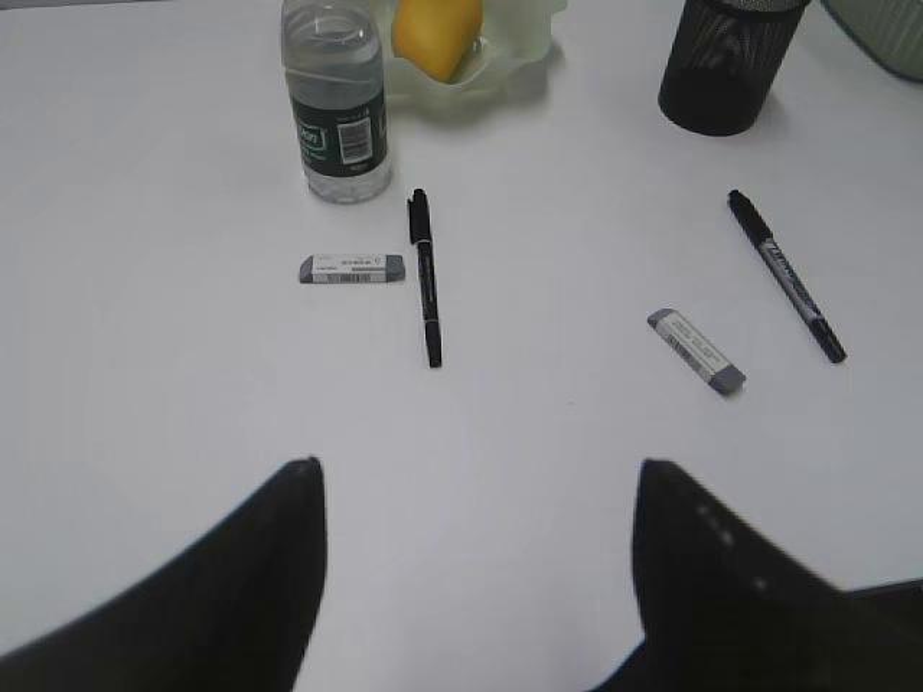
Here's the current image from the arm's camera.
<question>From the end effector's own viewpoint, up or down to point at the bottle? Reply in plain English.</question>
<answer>In my own camera frame, to point at the bottle I have to go up.</answer>
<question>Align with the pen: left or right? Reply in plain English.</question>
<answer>From the hand's current position, the pen is to the left.</answer>
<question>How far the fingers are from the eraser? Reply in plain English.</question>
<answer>The eraser is located 33.6 cm from the end effector's fingertips.</answer>
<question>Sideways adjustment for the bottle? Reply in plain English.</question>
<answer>Compared with the fingertips, the bottle sits off to the side by 8.0 cm left.</answer>
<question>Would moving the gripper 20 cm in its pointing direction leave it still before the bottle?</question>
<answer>yes</answer>
